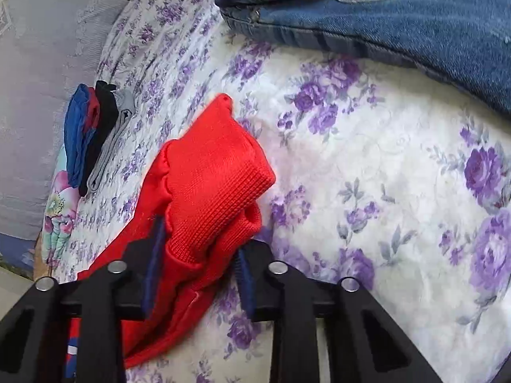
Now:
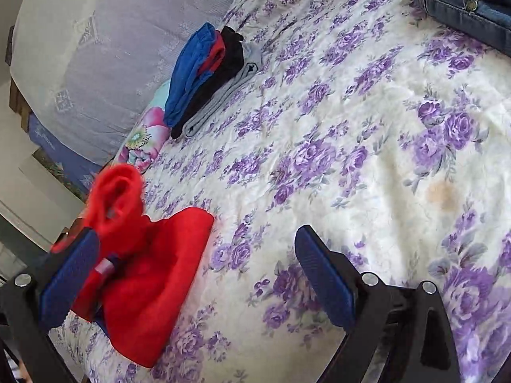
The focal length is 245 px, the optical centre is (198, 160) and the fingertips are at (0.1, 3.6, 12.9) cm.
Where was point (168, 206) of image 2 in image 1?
[94, 256]
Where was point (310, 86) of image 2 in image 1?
[162, 123]
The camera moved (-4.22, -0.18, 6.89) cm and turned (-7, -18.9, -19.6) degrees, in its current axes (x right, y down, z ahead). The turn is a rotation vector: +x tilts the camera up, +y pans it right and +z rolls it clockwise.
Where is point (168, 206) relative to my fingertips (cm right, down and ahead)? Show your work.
Same point in image 1: (94, 256)
Lens distortion: too large to triangulate
Estimated depth ≈ 38.7 cm
Right of the camera ≈ -4.9 cm
Down from the camera ≈ 7.5 cm
Offset = (right, down, depth) - fingertips = (-4.9, 7.5, 38.7) - (0.1, 3.6, 12.9) = (-5.0, 3.9, 25.8) cm
Between the fingers? no
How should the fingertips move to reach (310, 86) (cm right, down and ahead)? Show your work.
Same point in image 1: (162, 123)
Lens distortion: too large to triangulate
Estimated depth ≈ 24.4 cm
Right of the camera ≈ 12.4 cm
Down from the camera ≈ -8.2 cm
Offset = (right, down, depth) - fingertips = (12.4, -8.2, 24.4) - (0.1, 3.6, 12.9) = (12.3, -11.8, 11.5) cm
Between the fingers? no
